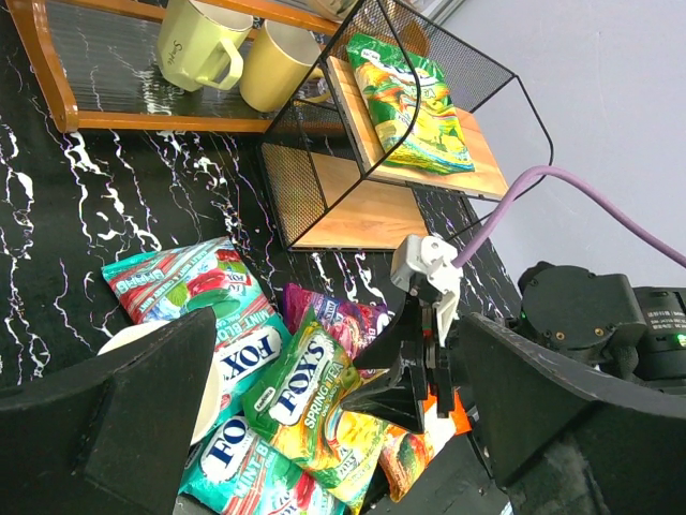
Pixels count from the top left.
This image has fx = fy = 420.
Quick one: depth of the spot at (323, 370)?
The z-distance from the camera to the spot at (323, 370) is 16.2 inches.

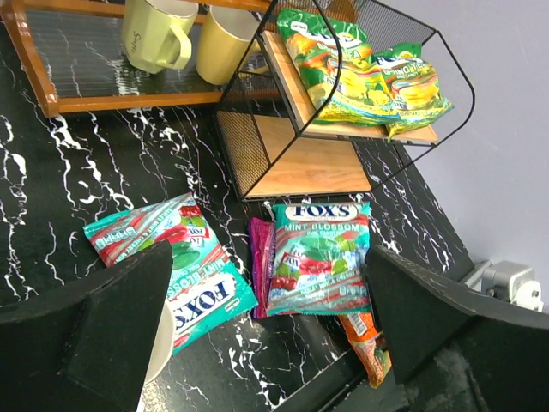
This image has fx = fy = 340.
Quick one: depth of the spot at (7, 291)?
The z-distance from the camera to the spot at (7, 291) is 12.0 inches.

